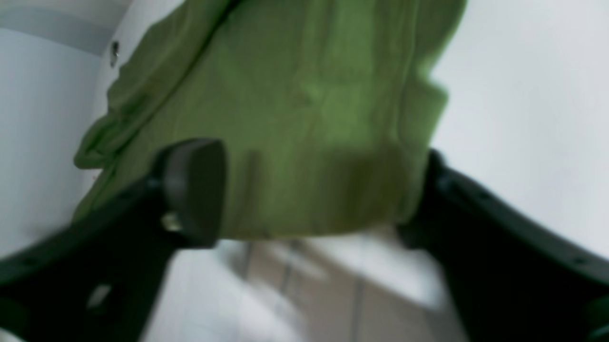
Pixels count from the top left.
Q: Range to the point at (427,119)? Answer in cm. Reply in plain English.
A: The camera sees the point at (427,119) at a depth of 9.7 cm.
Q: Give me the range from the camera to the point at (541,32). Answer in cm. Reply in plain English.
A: The camera depth at the point at (541,32) is 9.4 cm.
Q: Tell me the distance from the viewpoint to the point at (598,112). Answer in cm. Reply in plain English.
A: Judging by eye, the point at (598,112) is 8.2 cm from the camera.
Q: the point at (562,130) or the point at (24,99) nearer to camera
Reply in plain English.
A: Depth-wise, of the point at (562,130) and the point at (24,99), the nearer is the point at (562,130).
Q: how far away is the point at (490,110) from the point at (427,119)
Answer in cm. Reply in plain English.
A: The direct distance between the point at (427,119) and the point at (490,110) works out to 2.8 cm.
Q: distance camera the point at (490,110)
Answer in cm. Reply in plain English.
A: In this image, the depth of the point at (490,110) is roughly 10.2 cm.
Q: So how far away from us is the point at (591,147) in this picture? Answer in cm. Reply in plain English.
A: Along the camera's viewing axis, the point at (591,147) is 8.3 cm out.
